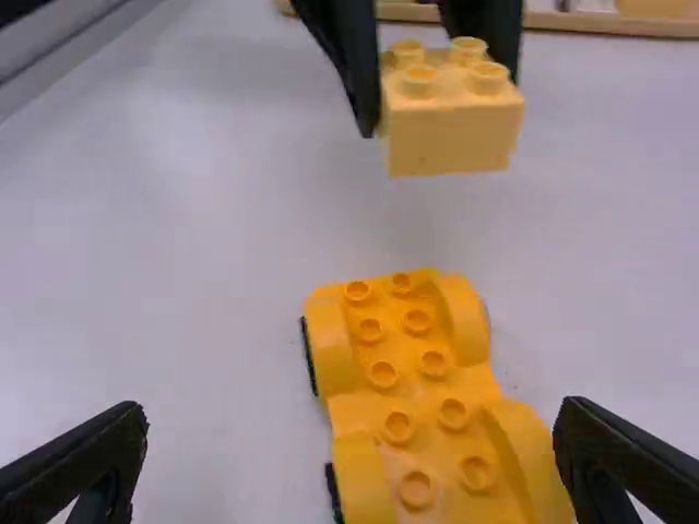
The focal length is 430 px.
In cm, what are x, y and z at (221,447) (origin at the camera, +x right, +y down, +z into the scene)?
(-4.2, 5.8, 13.8)

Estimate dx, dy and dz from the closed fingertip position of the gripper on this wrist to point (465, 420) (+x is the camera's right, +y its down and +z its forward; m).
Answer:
(0.031, 0.008, 0.023)

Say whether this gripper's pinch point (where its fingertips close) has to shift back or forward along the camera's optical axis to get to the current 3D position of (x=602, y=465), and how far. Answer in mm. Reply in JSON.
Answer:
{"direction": "back", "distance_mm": 17}

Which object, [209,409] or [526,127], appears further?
[526,127]

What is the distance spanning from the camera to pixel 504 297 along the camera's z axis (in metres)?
0.177

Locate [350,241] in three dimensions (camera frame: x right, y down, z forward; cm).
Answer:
(0.0, -1.2, 19.8)

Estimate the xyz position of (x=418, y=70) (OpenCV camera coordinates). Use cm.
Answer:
(1.6, -4.8, 10.3)

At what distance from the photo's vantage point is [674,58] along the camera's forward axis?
0.321 meters

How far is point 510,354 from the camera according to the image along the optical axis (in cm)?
16.0

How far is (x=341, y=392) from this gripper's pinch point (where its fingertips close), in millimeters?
33

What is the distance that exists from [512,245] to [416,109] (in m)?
0.118

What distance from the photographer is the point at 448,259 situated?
0.191 m

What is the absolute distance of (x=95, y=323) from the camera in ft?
0.556

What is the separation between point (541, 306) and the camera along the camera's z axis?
174 millimetres

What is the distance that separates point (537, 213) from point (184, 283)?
0.554 ft

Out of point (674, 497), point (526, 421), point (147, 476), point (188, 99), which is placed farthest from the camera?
point (188, 99)

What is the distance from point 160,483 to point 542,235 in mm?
183

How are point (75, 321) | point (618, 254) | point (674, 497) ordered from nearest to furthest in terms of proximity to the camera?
point (674, 497) → point (75, 321) → point (618, 254)

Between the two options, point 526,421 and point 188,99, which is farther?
point 188,99

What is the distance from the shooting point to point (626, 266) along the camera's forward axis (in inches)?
7.38

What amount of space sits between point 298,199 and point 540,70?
216 millimetres

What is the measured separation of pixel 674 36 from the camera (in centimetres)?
33.8

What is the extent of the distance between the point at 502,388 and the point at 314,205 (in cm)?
12.1

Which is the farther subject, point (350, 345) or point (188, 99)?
point (188, 99)

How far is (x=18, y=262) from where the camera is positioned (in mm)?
191

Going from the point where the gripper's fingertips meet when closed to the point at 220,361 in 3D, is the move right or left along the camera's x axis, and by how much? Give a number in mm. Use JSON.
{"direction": "left", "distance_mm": 49}
